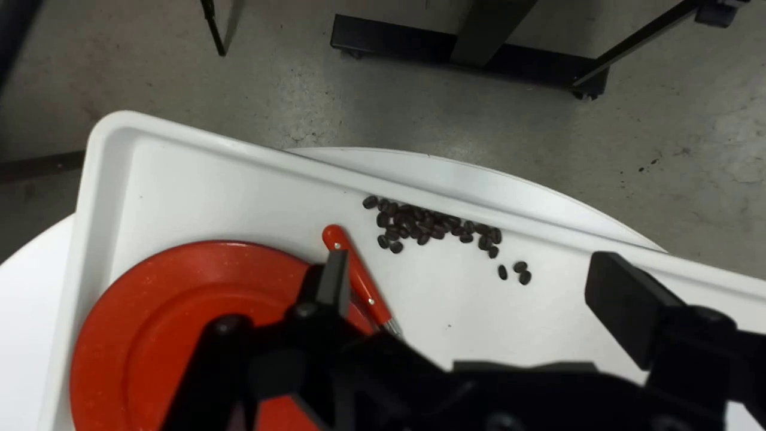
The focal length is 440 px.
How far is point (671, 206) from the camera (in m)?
1.028
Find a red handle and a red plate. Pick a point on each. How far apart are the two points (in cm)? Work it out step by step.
Red handle: pixel (333, 235), depth ≈ 32.7 cm
Red plate: pixel (206, 280), depth ≈ 33.2 cm
Gap in the image plane ≈ 10.3 cm
Depth gap = 33.2 - 32.7 = 0.5 cm
Distance = √(gap in the image plane² + depth gap²) = √(10.3² + 0.5²) = 10.3 cm
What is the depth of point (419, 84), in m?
1.049
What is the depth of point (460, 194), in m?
0.334
